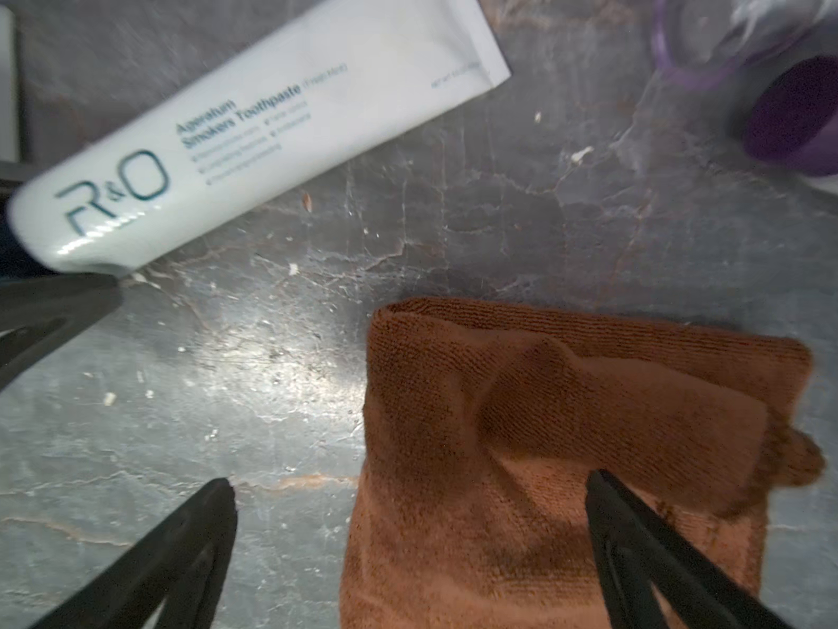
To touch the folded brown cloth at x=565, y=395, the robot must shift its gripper 1.9 inches right, 0.6 inches up and 1.0 inches forward.
